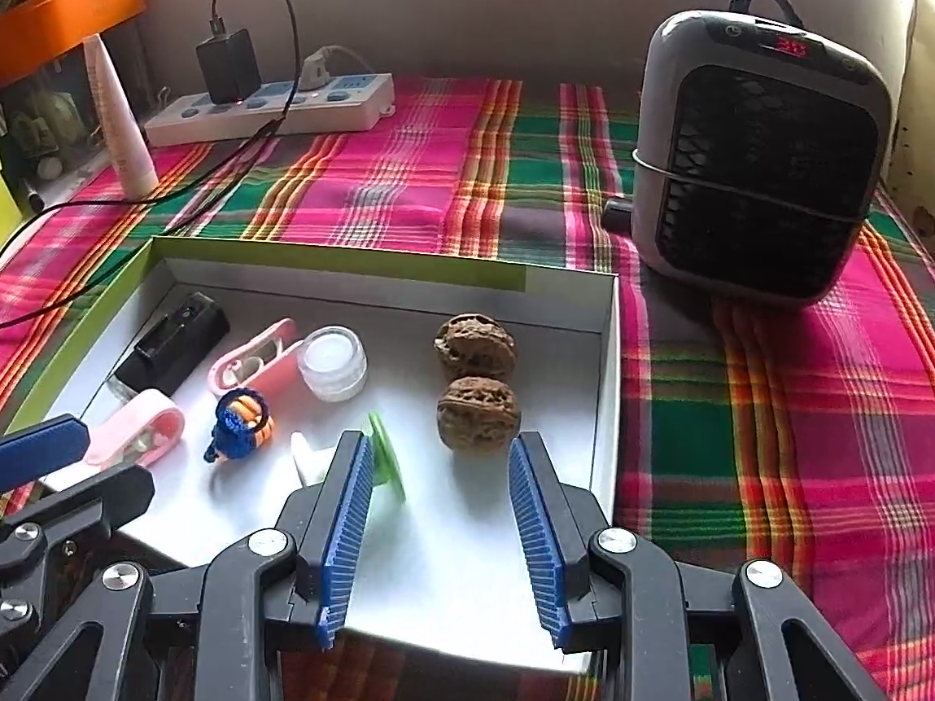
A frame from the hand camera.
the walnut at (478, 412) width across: 29 mm
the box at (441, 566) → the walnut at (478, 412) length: 54 mm
